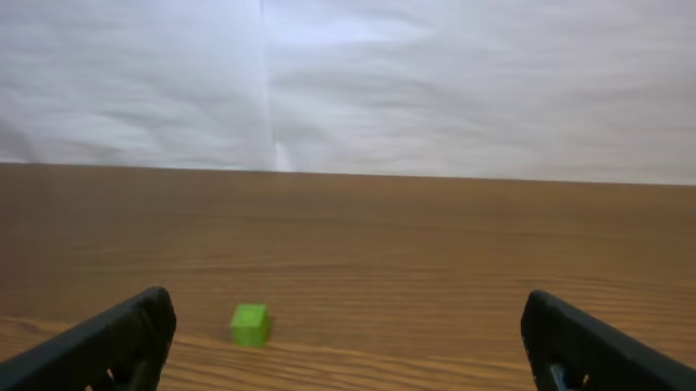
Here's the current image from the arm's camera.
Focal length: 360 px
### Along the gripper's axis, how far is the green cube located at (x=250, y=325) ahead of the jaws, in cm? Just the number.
14.9

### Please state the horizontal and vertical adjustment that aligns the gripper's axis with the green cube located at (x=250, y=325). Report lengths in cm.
left 8.8; down 17.4

